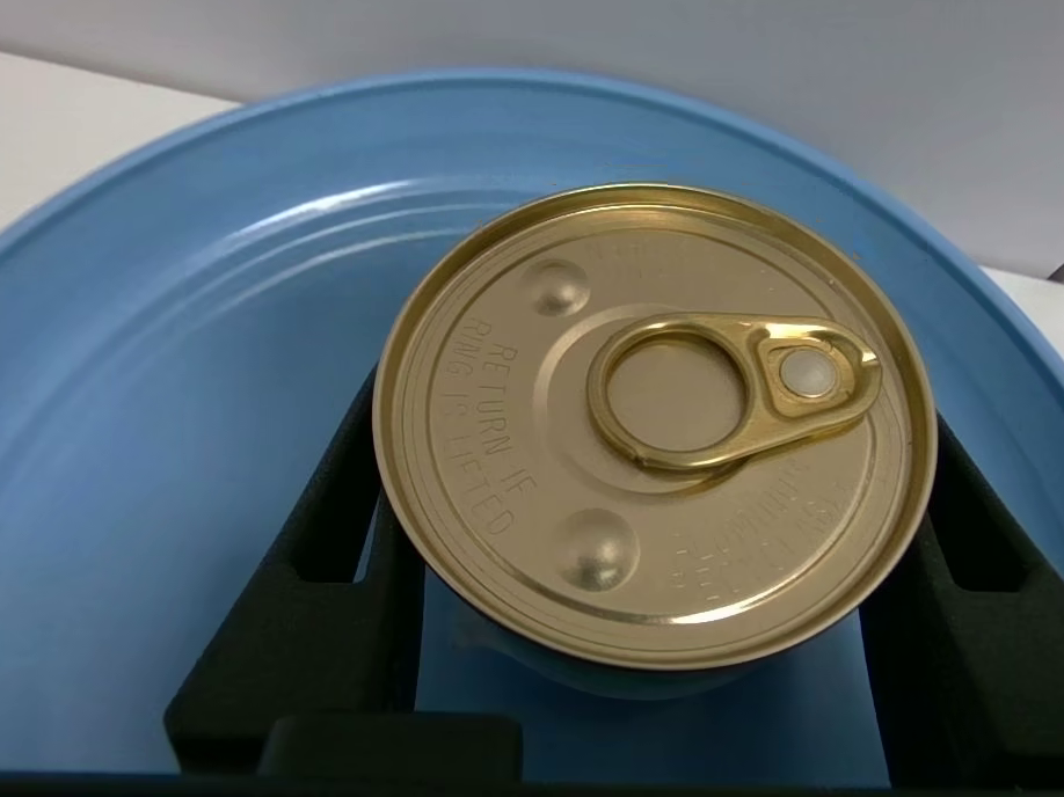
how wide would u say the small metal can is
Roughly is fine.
Approx. 66 mm

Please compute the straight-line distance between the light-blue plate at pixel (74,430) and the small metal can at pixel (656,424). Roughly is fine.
Approx. 105 mm

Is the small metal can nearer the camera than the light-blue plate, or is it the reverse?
The small metal can

